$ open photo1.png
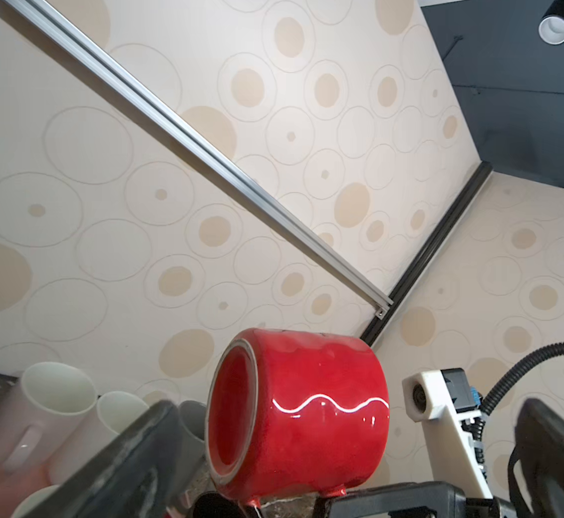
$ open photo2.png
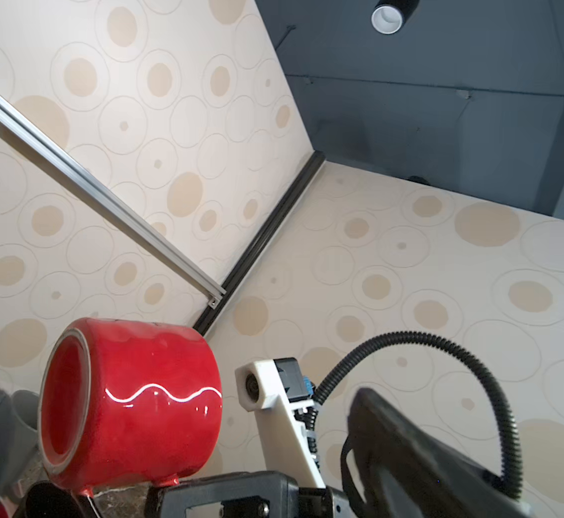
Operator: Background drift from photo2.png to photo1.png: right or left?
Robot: Right
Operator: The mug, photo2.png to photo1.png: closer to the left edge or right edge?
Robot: Right edge
